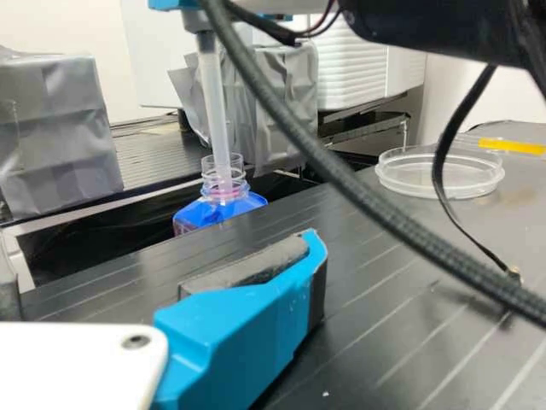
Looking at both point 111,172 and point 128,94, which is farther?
point 128,94

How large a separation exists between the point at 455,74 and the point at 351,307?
64.4 centimetres

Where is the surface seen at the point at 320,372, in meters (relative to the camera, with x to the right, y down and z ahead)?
(0.017, 0.059, 0.132)

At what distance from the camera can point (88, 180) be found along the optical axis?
318mm

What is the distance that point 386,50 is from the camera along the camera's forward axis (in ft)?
1.68

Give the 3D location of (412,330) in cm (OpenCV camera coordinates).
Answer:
(5.5, 5.0, 14.9)

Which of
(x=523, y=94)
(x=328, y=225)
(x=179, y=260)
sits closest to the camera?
(x=179, y=260)

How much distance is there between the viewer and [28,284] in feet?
1.03

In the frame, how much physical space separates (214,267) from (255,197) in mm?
114

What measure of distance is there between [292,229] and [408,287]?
0.09 meters

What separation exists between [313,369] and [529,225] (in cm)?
17.8

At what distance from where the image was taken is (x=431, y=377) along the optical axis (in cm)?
12.7

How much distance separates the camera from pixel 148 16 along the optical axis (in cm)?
58.4

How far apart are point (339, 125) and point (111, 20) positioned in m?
0.74

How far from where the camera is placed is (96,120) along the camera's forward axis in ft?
1.02

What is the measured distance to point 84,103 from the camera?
0.30 meters

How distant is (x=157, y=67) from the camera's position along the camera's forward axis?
0.61 m

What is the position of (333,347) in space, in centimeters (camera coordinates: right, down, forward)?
(2.3, 5.4, 14.3)

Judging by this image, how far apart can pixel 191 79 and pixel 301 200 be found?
288 millimetres

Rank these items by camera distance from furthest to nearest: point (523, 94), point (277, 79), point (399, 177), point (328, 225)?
point (523, 94) > point (277, 79) > point (399, 177) > point (328, 225)

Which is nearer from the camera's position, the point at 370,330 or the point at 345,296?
the point at 370,330

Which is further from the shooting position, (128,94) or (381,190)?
(128,94)

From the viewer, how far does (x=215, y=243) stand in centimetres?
23.5
